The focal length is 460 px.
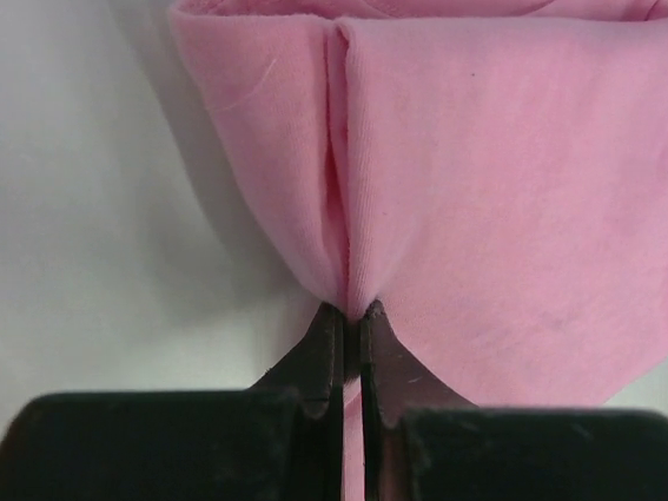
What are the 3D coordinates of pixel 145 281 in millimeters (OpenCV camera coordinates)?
(-52, 9, 130)

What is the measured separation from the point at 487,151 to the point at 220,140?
0.293 ft

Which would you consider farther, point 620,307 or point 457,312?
point 620,307

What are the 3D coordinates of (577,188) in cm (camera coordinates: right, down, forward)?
(10.1, -2.6, 18.6)

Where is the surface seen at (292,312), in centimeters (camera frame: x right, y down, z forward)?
(-1.4, 2.1, 15.7)

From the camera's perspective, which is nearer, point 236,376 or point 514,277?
point 236,376

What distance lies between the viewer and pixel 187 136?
0.401 feet

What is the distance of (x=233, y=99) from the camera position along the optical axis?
117mm

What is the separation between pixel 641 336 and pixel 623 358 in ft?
0.05

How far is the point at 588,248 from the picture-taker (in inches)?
7.92

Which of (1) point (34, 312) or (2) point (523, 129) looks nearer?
(1) point (34, 312)

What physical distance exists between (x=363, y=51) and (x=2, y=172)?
0.300ft

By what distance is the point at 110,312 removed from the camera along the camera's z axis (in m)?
0.13

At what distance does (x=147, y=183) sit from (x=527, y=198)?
0.437ft

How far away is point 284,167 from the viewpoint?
12.5cm

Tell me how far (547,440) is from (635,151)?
0.21 metres

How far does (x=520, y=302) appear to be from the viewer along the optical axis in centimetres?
19.0

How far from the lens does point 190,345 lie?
143 mm

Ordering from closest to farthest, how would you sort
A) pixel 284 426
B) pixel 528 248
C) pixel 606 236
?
1. pixel 284 426
2. pixel 528 248
3. pixel 606 236

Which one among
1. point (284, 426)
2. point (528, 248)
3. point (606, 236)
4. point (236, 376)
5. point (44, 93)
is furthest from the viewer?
point (606, 236)

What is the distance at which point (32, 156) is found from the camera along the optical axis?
107 mm

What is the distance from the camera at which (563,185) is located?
181mm

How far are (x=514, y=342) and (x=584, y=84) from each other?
4.22 inches
